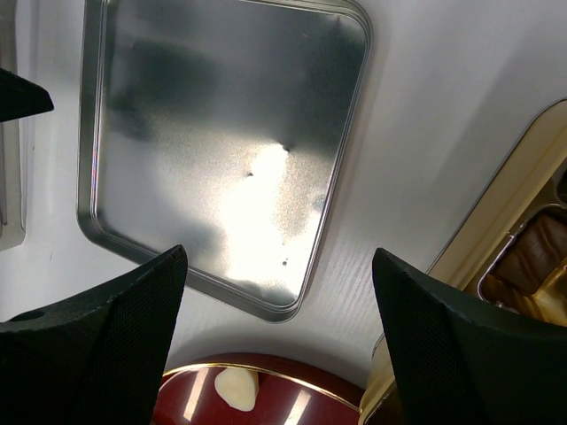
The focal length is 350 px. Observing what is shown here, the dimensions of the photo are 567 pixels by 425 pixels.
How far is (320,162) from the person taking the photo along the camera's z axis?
7.71 inches

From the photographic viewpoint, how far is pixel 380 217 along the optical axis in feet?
0.623

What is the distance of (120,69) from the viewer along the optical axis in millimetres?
231

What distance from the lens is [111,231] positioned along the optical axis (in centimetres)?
26.7

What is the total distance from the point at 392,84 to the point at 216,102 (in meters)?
0.103

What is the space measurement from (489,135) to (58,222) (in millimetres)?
315

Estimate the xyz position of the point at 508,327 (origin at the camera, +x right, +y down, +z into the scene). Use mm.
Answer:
(43, 22, 65)

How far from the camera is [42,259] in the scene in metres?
0.307

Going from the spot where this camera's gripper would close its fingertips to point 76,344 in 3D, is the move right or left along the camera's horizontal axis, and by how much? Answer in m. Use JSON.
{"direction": "left", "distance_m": 0.039}

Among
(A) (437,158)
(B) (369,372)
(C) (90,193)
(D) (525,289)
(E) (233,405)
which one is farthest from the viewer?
(C) (90,193)

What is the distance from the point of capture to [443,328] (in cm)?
8.2

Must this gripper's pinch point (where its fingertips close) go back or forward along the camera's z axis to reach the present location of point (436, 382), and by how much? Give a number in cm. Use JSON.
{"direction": "back", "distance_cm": 6.4}

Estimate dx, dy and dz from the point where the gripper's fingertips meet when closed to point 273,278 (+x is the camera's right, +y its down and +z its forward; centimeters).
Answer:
(-0.5, 2.5, 7.4)

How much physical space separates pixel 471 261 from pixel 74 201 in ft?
0.920

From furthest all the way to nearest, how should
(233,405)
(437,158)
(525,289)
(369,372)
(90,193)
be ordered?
1. (90,193)
2. (233,405)
3. (369,372)
4. (437,158)
5. (525,289)

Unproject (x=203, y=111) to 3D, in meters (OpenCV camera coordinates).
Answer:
(-0.051, -0.063, 0.216)

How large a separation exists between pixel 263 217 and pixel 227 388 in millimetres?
117

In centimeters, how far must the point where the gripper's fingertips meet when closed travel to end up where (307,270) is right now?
6.8

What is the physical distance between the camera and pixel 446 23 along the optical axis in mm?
160

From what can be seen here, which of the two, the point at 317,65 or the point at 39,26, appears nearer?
the point at 317,65

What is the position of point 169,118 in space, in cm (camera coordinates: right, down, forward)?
(-7.5, -6.1, 22.6)

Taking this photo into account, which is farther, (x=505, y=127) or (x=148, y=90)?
(x=148, y=90)

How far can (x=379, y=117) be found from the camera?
0.179 metres

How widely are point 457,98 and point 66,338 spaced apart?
17.7cm

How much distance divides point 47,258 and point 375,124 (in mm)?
297

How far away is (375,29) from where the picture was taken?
6.74 inches

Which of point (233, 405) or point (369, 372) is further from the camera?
point (233, 405)
